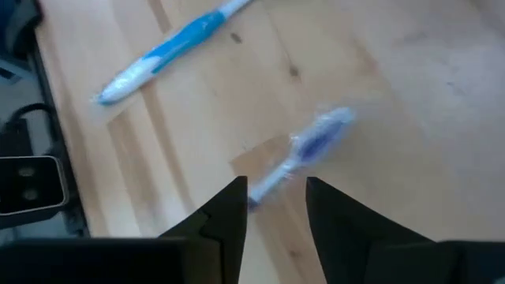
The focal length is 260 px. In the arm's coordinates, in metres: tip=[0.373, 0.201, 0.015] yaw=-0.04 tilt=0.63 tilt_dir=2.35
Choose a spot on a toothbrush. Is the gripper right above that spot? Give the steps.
Toothbrush: pixel (199, 30)
Going straight down, the gripper lands at: (294, 181)
Error right in the image ≈ -0.055 m
Error up in the image ≈ 0.087 m
Image right, in the arm's axes = (cos(yaw), sin(yaw)) = (cos(-0.04), sin(-0.04)) = (0.999, -0.040)
Image up, in the arm's axes = (-sin(yaw), cos(yaw)) = (0.040, 0.999)
Move = error right × image right + error up × image up = -0.055 × (0.999, -0.040) + 0.087 × (0.040, 0.999) = (-0.051, 0.089) m
Target = tip + move = (0.373, 0.201) + (-0.051, 0.089) = (0.322, 0.290) m
Distance to move = √((-0.051)² + 0.089²) = 0.103 m
Lined up (within 0.02 m)? 0.103 ≥ 0.02, so no
